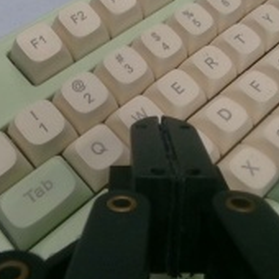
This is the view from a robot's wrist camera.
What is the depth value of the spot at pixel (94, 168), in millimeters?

114 mm

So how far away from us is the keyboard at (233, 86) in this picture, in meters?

0.137 m

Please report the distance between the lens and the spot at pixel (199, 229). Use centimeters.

7.7 cm

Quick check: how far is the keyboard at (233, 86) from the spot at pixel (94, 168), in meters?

0.063 m

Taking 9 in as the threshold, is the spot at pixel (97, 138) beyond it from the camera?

no

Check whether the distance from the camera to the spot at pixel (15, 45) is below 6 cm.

no

